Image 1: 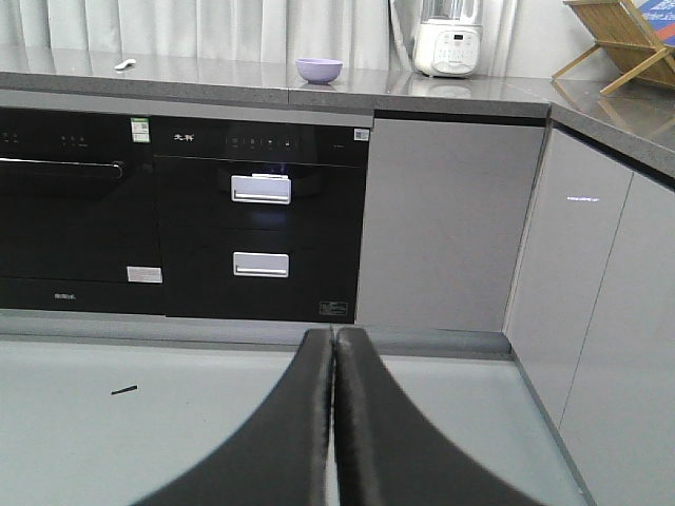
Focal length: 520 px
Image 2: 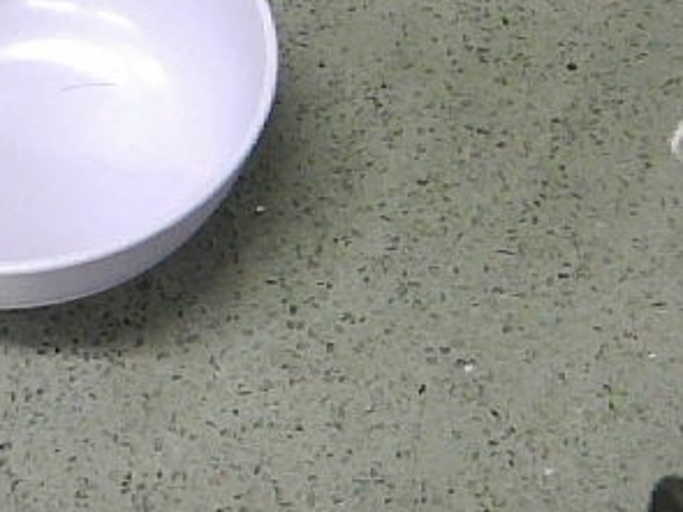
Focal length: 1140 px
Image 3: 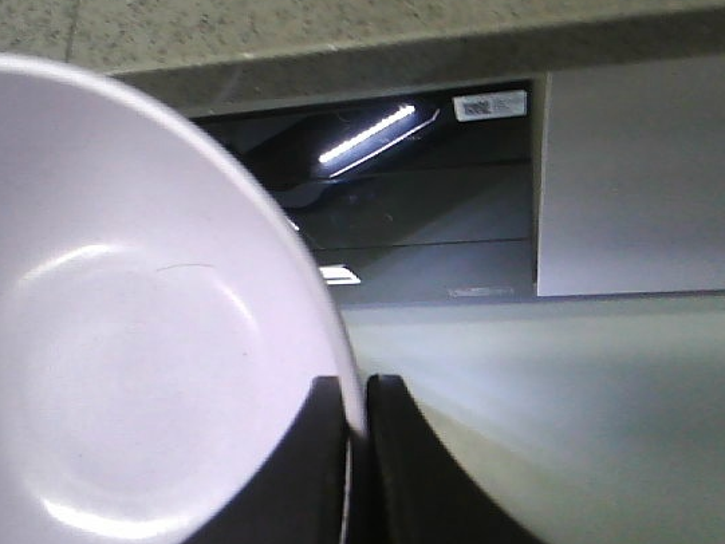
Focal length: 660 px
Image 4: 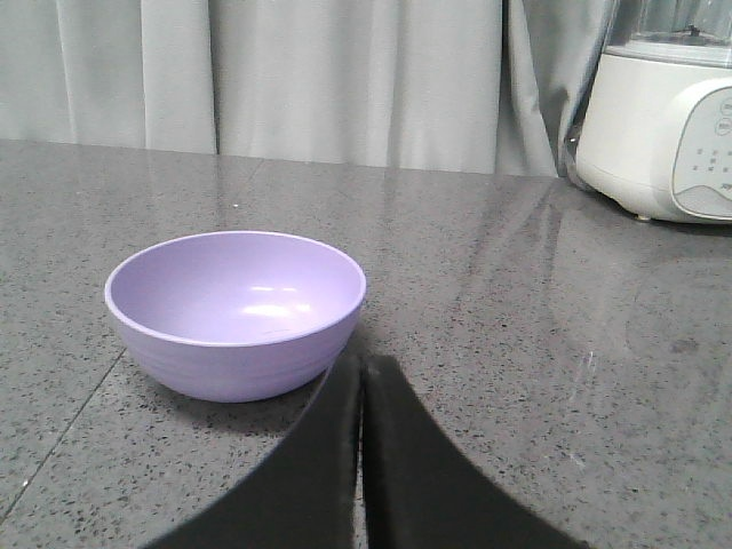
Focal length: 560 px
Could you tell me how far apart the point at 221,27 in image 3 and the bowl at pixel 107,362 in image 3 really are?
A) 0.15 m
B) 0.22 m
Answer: B) 0.22 m
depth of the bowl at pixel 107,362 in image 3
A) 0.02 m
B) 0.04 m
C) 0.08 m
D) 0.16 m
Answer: D) 0.16 m
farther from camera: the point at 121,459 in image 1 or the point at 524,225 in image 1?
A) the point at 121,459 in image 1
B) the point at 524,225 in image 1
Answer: B) the point at 524,225 in image 1
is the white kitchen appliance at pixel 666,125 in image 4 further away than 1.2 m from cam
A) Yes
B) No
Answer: B) No
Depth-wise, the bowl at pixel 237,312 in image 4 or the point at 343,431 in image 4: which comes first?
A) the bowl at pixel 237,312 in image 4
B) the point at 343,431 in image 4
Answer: B) the point at 343,431 in image 4
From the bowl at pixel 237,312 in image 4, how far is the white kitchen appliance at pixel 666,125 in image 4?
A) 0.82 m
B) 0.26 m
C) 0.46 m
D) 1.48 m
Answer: C) 0.46 m
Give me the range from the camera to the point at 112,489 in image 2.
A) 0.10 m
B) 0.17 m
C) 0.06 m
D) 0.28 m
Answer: D) 0.28 m
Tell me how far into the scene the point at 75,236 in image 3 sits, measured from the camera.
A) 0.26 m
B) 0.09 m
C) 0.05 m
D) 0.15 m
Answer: D) 0.15 m
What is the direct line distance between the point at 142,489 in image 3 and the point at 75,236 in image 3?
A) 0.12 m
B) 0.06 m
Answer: B) 0.06 m
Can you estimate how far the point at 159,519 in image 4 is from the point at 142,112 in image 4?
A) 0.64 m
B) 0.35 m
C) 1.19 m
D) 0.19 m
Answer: A) 0.64 m
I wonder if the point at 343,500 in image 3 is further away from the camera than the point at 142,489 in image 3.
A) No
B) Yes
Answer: A) No
